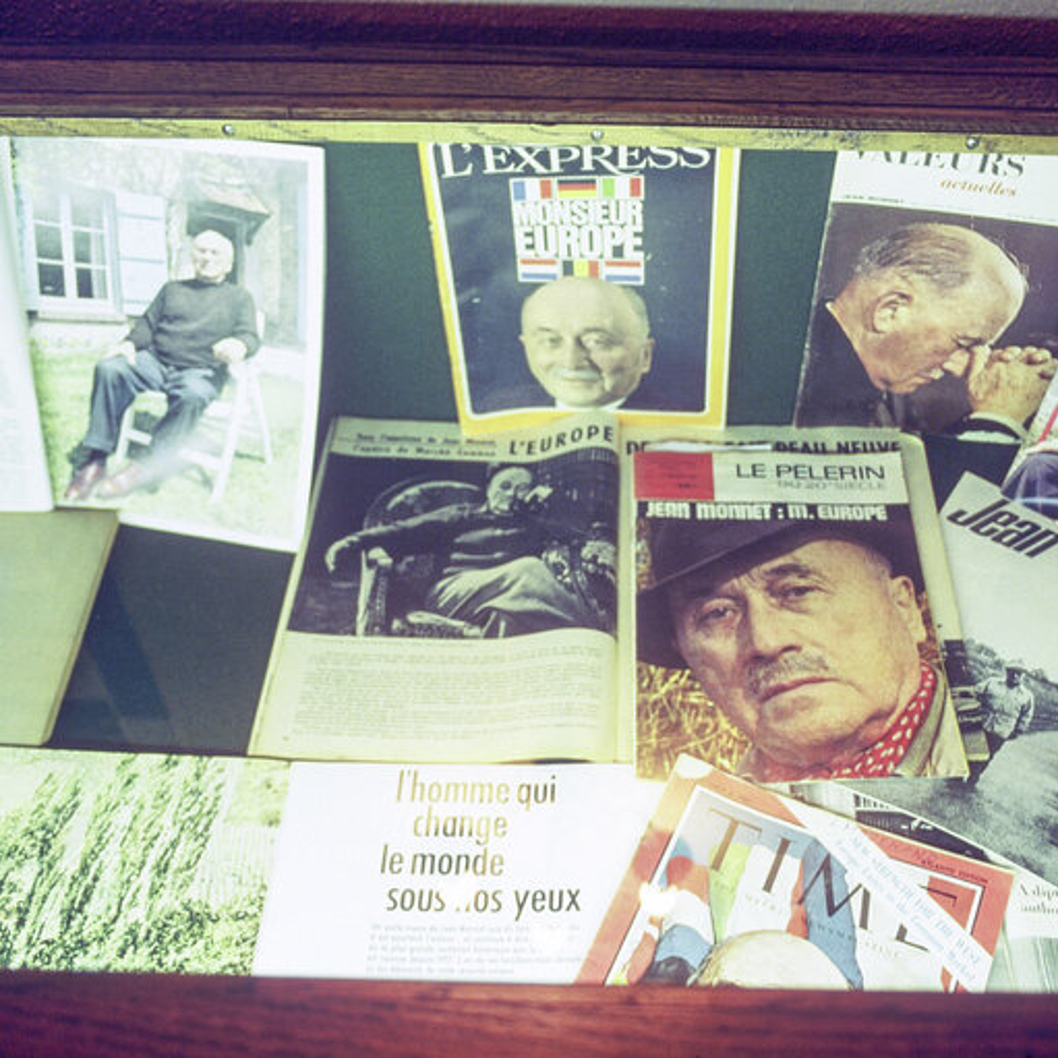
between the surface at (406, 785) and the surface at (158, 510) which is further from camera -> The surface at (158, 510) is more distant.
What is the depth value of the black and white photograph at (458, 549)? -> 92.4 centimeters or so.
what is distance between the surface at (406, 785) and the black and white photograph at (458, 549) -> Around 17.8 centimeters.
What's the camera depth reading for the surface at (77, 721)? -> Estimated at 85.7 centimeters.
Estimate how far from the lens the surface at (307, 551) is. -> Somewhere near 93.0 centimeters.
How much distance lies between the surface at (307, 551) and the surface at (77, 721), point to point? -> Looks like 18.2 centimeters.
